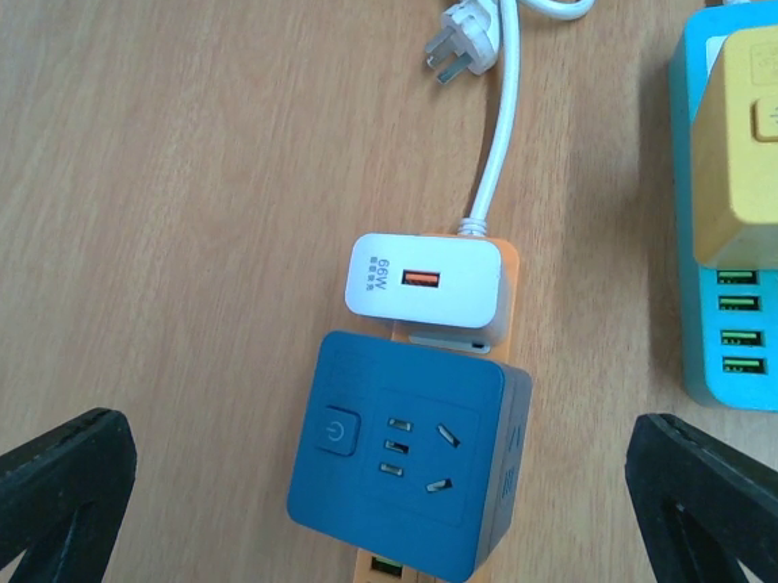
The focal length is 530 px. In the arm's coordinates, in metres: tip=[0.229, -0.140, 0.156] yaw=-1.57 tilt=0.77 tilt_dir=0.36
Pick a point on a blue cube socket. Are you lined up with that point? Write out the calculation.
Blue cube socket: pixel (409, 455)
Going straight down, the gripper lands at: (446, 426)
Offset right in the picture ≈ -0.011 m
Offset up in the picture ≈ -0.008 m
Picture right, in the arm's axes = (cos(yaw), sin(yaw)) = (cos(-1.57), sin(-1.57)) = (0.001, -1.000)
Picture up, in the arm's axes = (-sin(yaw), cos(yaw)) = (1.000, 0.001)
Move = offset right × picture right + offset up × picture up = -0.011 × (0.001, -1.000) + (-0.008) × (1.000, 0.001) = (-0.008, 0.011) m
Goal = tip + move = (0.229, -0.140) + (-0.008, 0.011) = (0.221, -0.129) m
Distance to move = √((-0.008)² + 0.011²) = 0.014 m
Lined up (within 0.02 m)? 0.014 < 0.02, so yes
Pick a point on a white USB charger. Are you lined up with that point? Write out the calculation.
White USB charger: pixel (426, 279)
Going straight down, the gripper lands at: (446, 426)
Offset right in the picture ≈ -0.009 m
Offset up in the picture ≈ 0.045 m
Picture right, in the arm's axes = (cos(yaw), sin(yaw)) = (cos(-1.57), sin(-1.57)) = (0.001, -1.000)
Picture up, in the arm's axes = (-sin(yaw), cos(yaw)) = (1.000, 0.001)
Move = offset right × picture right + offset up × picture up = -0.009 × (0.001, -1.000) + 0.045 × (1.000, 0.001) = (0.045, 0.009) m
Goal = tip + move = (0.229, -0.140) + (0.045, 0.009) = (0.274, -0.131) m
Distance to move = √(0.045² + 0.009²) = 0.046 m
Lined up (within 0.02 m)? 0.046 ≥ 0.02, so no
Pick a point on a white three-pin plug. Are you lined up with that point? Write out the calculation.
White three-pin plug: pixel (460, 49)
Going straight down, the gripper lands at: (446, 426)
Offset right in the picture ≈ -0.006 m (measured in the arm's xy plane; from this camera angle, the point appears right of the landing spot)
Offset up in the picture ≈ 0.173 m
Picture right, in the arm's axes = (cos(yaw), sin(yaw)) = (cos(-1.57), sin(-1.57)) = (0.001, -1.000)
Picture up, in the arm's axes = (-sin(yaw), cos(yaw)) = (1.000, 0.001)
Move = offset right × picture right + offset up × picture up = -0.006 × (0.001, -1.000) + 0.173 × (1.000, 0.001) = (0.173, 0.006) m
Goal = tip + move = (0.229, -0.140) + (0.173, 0.006) = (0.402, -0.134) m
Distance to move = √(0.173² + 0.006²) = 0.173 m
Lined up (within 0.02 m)? 0.173 ≥ 0.02, so no
